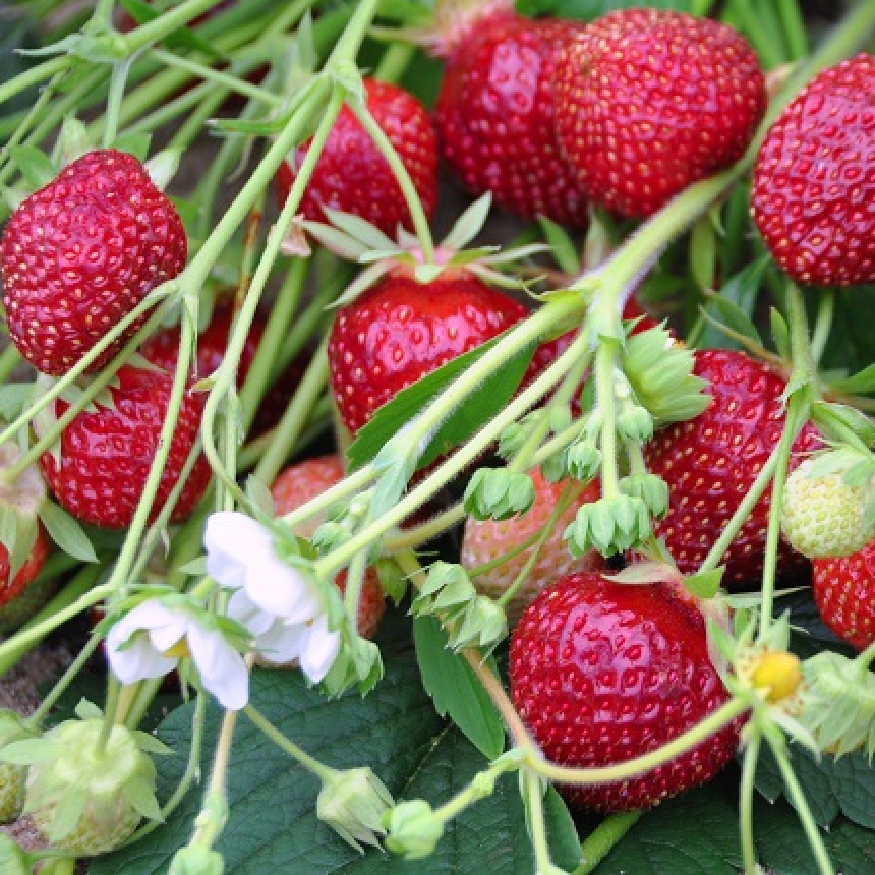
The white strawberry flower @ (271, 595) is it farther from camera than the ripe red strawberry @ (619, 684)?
Nope.
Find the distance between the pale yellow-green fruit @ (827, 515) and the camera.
About 31.7 centimeters.
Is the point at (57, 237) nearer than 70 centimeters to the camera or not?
Yep.
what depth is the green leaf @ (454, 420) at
About 35.4 centimeters.
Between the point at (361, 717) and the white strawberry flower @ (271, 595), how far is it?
About 8.3 centimeters.
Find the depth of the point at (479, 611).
About 33.3 centimeters.
